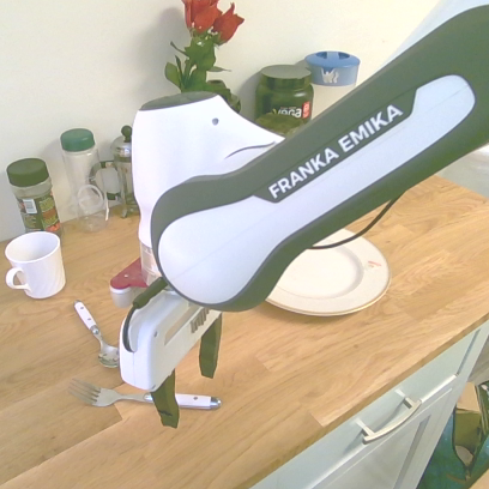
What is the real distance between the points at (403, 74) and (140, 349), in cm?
29.7
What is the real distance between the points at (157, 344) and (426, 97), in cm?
29.5
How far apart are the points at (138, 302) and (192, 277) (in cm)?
12.0
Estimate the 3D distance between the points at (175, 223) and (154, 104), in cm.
13.0
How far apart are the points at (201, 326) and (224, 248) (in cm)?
23.1
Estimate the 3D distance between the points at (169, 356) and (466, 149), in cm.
31.3
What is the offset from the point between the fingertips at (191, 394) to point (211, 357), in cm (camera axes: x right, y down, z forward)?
2.4, -4.2, 1.3
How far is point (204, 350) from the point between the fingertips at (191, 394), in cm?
5.5
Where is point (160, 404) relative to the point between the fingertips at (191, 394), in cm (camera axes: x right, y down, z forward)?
-3.1, -0.5, -5.3
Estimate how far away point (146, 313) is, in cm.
42.3
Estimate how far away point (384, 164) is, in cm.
24.7
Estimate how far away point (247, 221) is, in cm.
28.2
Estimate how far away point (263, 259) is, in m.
0.288
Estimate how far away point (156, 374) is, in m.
0.435
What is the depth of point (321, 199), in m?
0.265
